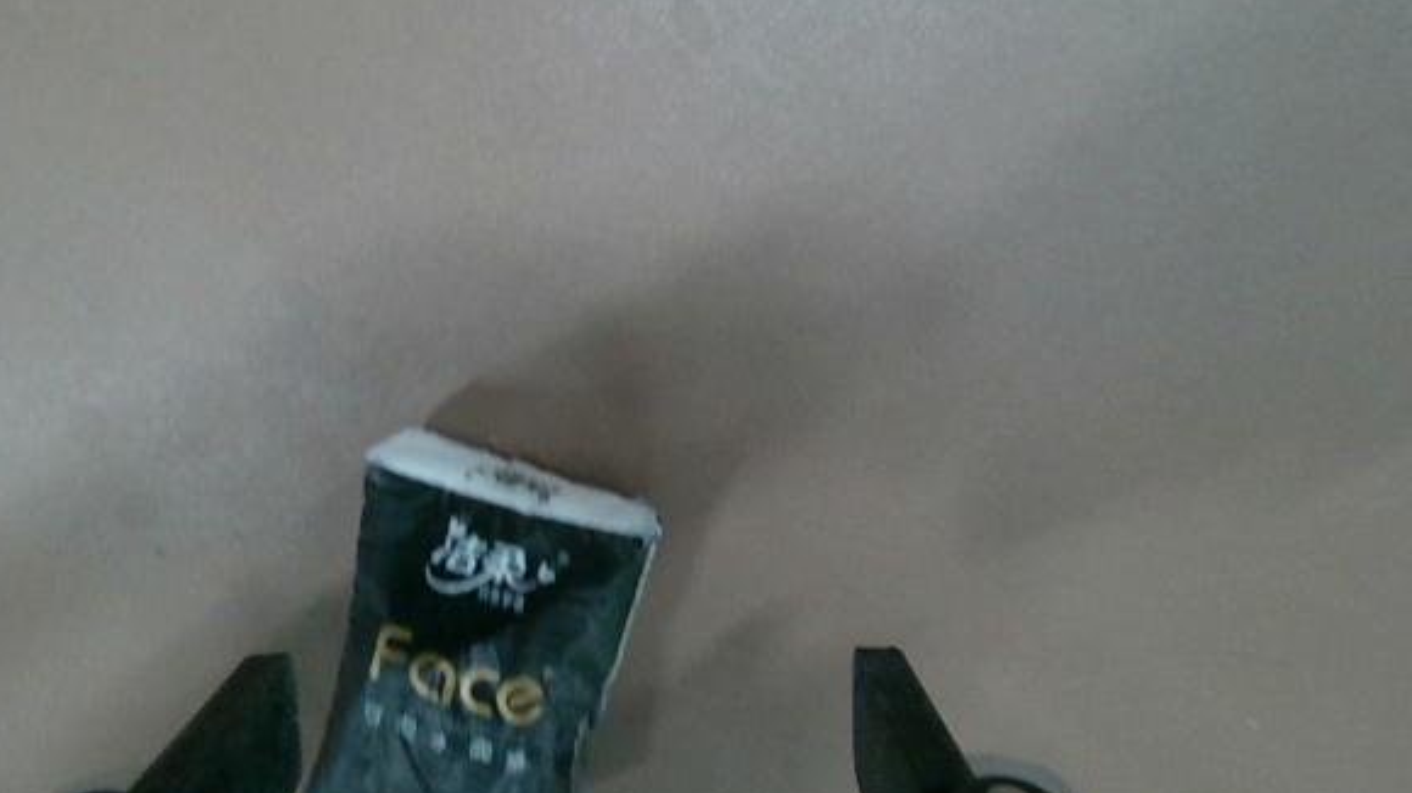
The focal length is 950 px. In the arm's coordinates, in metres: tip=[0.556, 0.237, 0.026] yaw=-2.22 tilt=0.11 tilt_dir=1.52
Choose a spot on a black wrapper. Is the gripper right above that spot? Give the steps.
Black wrapper: pixel (480, 682)
Spot straight below the gripper: (577, 663)
Error right in the image ≈ -0.018 m
Error up in the image ≈ -0.003 m
Image right, in the arm's axes = (cos(yaw), sin(yaw)) = (cos(-2.22), sin(-2.22)) = (-0.605, -0.797)
Image up, in the arm's axes = (-sin(yaw), cos(yaw)) = (0.797, -0.605)
Move = error right × image right + error up × image up = -0.018 × (-0.605, -0.797) + (-0.003) × (0.797, -0.605) = (0.008, 0.016) m
Target = tip + move = (0.556, 0.237) + (0.008, 0.016) = (0.564, 0.253) m
Length of the move = √(0.008² + 0.016²) = 0.018 m
Lined up (within 0.02 m)? 0.018 < 0.02, so yes
